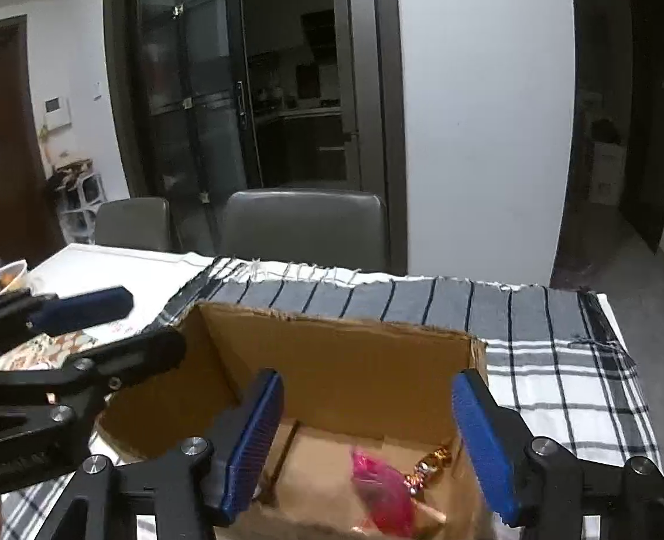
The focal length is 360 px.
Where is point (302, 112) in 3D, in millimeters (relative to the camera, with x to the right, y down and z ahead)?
(-314, -1540, 3297)

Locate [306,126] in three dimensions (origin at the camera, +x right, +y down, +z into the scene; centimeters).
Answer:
(-26.8, -139.1, 331.2)

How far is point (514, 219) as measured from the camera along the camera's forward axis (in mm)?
1194

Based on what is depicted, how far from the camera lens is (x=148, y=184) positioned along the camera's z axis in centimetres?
190.3

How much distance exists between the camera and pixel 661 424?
32.22 inches

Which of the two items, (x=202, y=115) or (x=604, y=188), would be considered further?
(x=604, y=188)

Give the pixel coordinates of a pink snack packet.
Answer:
(383,498)

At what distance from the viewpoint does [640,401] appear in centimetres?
27.6

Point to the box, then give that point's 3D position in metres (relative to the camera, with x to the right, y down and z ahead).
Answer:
[328, 349], at (-0.003, 0.060, 0.269)

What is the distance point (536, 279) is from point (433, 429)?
122.9 cm

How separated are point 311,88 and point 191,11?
2.241 m

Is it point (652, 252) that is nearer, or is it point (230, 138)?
point (230, 138)

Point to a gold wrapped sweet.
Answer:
(430, 462)

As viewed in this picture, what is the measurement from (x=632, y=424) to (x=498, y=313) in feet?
0.819

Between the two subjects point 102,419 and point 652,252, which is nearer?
point 102,419

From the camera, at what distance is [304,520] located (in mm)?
131

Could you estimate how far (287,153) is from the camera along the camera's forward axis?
3.512 meters

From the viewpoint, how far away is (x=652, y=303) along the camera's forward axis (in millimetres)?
1385

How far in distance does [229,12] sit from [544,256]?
65.37 inches

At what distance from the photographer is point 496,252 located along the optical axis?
128.4 cm
